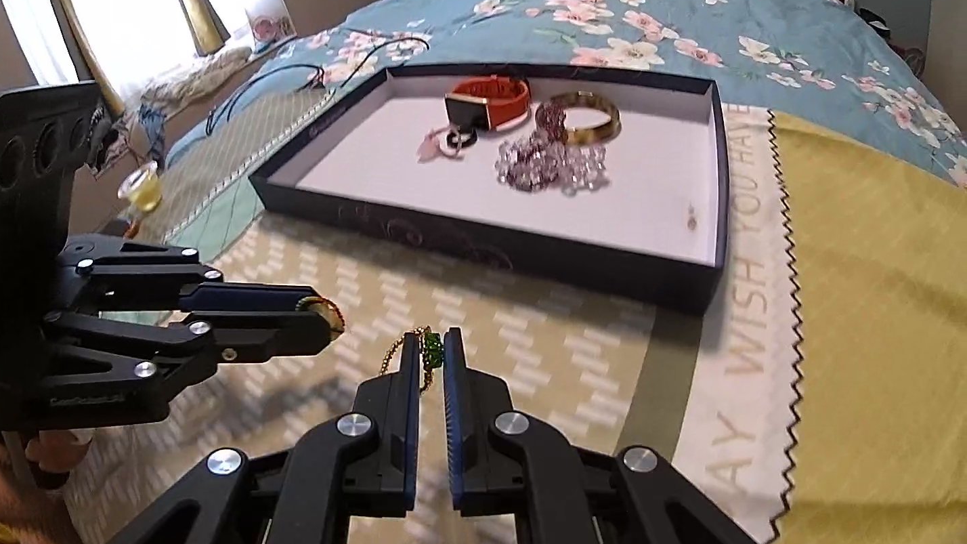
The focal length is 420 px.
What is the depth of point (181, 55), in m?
2.06
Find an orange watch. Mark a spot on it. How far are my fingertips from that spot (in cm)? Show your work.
Where the fingertips would meet: at (431, 357), depth ≈ 12.9 cm
Orange watch: at (483, 102), depth ≈ 28.4 cm
Forward = object depth - fingertip depth = 28.4 - 12.9 = 15.5 cm
Right of the fingertips ≈ 3.9 cm
Down from the fingertips ≈ -13.7 cm
Total distance = sqrt(forward^2 + right^2 + down^2) = sqrt(15.5^2 + 3.9^2 + (-13.7)^2) = 21.1 cm
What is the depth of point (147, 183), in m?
0.37
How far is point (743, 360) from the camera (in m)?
0.13
